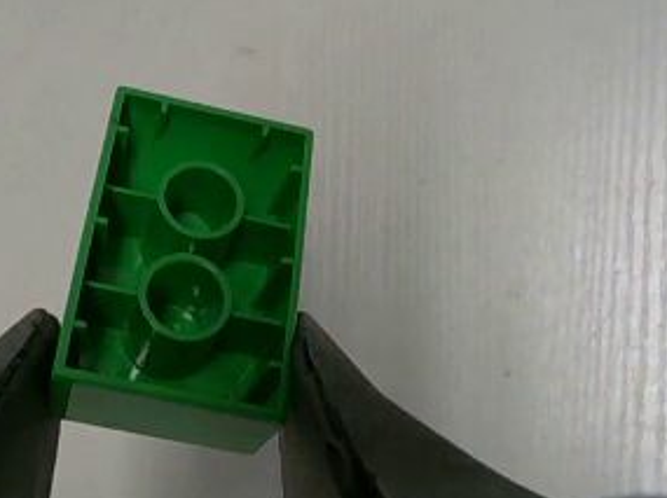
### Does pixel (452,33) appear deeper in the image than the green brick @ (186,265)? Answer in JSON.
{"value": true}

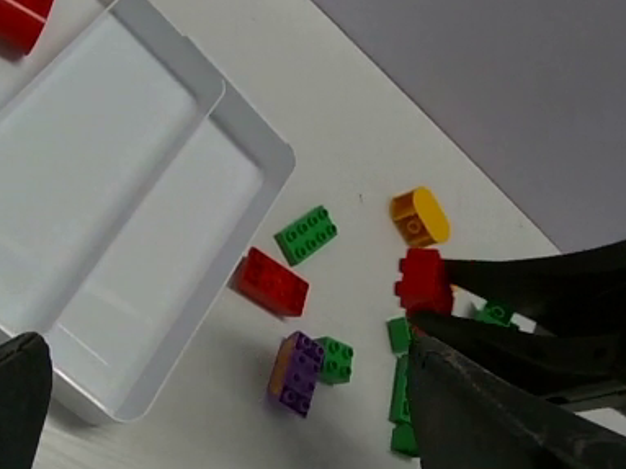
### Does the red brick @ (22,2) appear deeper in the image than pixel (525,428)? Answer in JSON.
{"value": true}

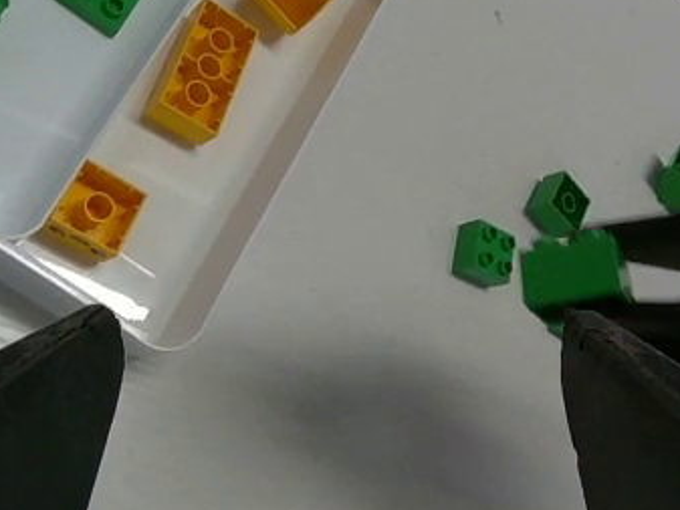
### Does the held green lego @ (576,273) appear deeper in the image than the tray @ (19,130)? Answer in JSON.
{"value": false}

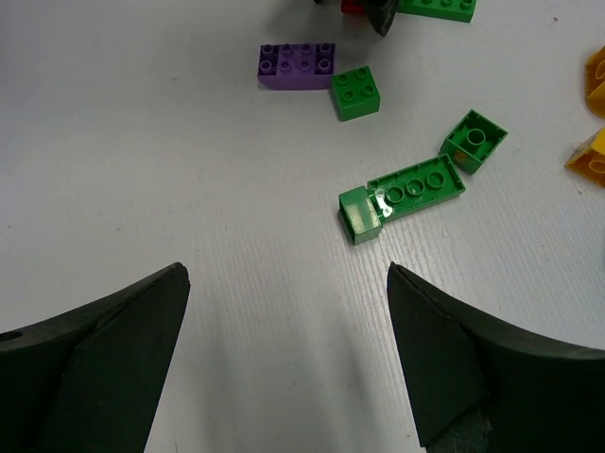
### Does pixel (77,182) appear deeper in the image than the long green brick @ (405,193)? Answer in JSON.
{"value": true}

